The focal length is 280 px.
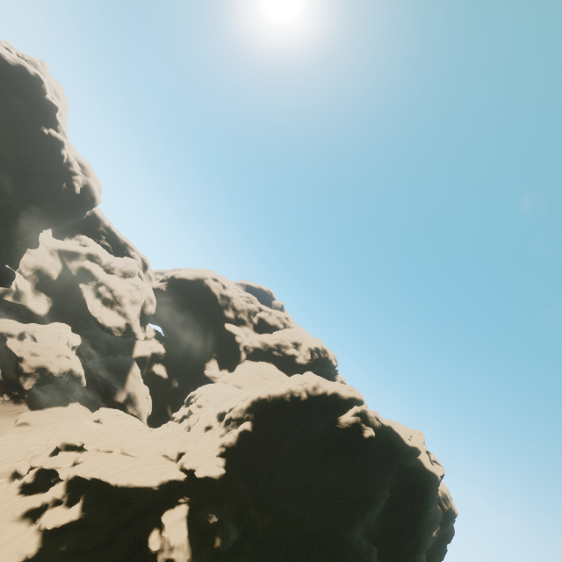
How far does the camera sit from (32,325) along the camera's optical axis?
57.8 m

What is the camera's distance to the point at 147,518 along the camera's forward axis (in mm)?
28781

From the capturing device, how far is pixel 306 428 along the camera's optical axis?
36938 mm

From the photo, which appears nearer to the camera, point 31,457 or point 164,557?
point 164,557

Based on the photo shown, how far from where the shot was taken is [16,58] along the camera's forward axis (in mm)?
50156

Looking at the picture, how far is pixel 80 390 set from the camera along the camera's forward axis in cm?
6700

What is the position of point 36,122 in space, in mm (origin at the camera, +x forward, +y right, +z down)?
(55500, -48302, -31305)

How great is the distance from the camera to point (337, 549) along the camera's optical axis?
3428 centimetres

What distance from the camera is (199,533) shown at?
29672mm

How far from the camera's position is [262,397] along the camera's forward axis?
3806 cm

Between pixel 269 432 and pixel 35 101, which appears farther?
pixel 35 101

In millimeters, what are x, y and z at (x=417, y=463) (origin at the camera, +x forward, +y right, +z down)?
(40969, 19908, 26566)

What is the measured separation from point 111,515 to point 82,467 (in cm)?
606

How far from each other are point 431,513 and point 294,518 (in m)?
21.3

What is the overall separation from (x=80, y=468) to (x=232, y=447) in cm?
1638

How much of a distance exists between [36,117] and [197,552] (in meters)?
77.3

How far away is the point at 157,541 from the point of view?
89.5ft

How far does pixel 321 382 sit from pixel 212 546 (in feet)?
69.7

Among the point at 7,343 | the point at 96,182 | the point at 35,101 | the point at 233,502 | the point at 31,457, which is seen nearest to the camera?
the point at 233,502

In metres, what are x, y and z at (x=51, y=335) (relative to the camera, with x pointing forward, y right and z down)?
(58.84, -48.09, 11.49)

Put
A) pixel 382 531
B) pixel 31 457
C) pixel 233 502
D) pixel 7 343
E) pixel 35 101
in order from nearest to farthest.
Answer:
1. pixel 233 502
2. pixel 31 457
3. pixel 382 531
4. pixel 7 343
5. pixel 35 101

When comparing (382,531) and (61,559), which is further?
(382,531)

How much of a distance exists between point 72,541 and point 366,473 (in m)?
30.9
